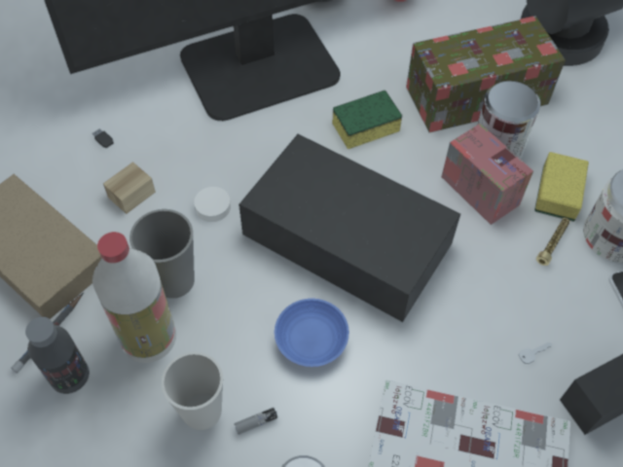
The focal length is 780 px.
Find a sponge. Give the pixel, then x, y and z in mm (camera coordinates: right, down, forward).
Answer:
(366,119), at (79, -165, 1121)

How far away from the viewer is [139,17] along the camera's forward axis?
104.7cm

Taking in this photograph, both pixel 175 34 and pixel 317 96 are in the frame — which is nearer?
pixel 175 34

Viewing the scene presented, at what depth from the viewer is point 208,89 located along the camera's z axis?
118.5 cm

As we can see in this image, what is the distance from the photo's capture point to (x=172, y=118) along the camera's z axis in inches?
45.95

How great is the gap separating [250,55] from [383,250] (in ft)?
1.402

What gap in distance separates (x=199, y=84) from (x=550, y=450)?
0.720 metres

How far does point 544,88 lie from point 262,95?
42.0 centimetres

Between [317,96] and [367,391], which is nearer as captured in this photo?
[367,391]

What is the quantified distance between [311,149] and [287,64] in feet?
0.762

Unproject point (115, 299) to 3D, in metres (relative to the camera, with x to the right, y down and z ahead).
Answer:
(-0.207, 0.069, 0.822)

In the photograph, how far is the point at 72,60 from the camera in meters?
1.059

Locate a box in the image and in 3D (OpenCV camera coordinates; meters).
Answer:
[348,225], at (0.047, -0.010, 0.977)

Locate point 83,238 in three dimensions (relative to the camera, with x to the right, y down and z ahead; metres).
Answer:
(-0.294, 0.007, 1.003)

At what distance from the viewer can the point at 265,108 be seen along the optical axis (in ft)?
3.868

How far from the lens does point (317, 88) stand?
119.1 cm

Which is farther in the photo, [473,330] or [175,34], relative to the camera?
[175,34]

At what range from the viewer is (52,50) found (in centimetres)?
124.2

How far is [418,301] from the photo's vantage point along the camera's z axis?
100.3 cm
